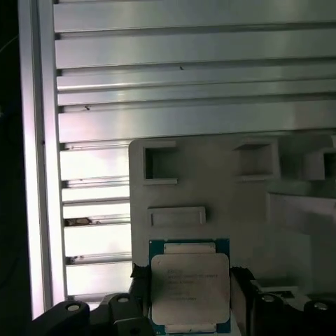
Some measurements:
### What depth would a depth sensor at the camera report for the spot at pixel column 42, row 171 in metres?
approx. 0.295m

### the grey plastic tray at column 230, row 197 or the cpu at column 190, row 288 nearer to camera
the cpu

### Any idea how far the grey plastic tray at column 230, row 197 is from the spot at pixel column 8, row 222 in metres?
approx. 1.072m

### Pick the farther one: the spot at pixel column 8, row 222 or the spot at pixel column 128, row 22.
the spot at pixel column 8, row 222

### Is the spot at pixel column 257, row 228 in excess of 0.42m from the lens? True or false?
false

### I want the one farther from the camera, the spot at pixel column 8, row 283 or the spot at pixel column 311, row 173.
the spot at pixel column 8, row 283

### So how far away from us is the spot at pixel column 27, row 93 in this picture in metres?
approx. 0.296m

